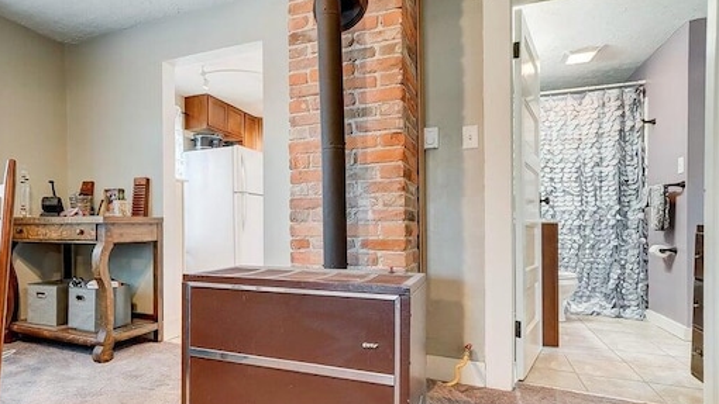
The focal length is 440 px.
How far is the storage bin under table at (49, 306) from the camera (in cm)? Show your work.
Endpoints: (46, 281), (46, 326)
True size ≈ 31.2 cm
Size in the image = 326 - 281 = 45 px
Depth = focal length × true size / size in the image = 440 × 31.2 / 45 = 305.1 cm
